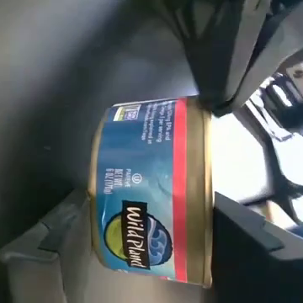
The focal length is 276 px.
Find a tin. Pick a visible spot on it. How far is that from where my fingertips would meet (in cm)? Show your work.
Where the fingertips would meet: at (151, 199), depth ≈ 10.9 cm
Tin: at (153, 189), depth ≈ 8.9 cm
Forward = object depth − fingertip depth = 8.9 − 10.9 = -2.0 cm
Right of the fingertips ≈ -0.1 cm
Down from the fingertips ≈ -0.6 cm
Total distance = √(forward² + right² + down²) = √((-2.0)² + (-0.1)² + (-0.6)²) = 2.1 cm
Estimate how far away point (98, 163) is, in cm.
9.8
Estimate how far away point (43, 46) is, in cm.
18.8
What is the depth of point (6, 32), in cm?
16.9
